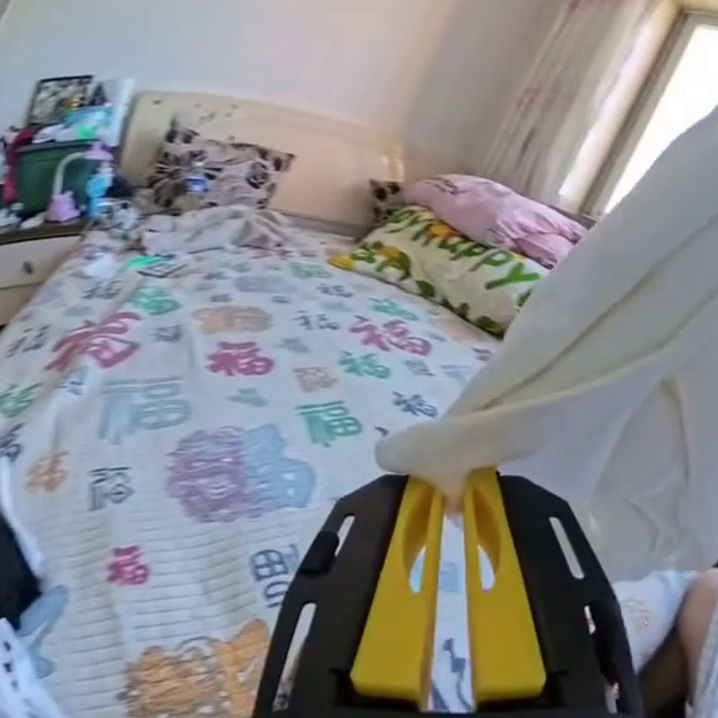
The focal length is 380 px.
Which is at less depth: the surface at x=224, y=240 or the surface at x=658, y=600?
surface at x=658, y=600
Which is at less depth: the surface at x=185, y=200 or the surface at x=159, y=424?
surface at x=159, y=424
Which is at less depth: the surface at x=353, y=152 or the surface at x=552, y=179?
surface at x=552, y=179
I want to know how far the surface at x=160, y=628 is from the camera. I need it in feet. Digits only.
0.9
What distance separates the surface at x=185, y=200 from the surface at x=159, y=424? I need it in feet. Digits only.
4.4
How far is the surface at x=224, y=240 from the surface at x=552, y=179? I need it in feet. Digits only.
4.9
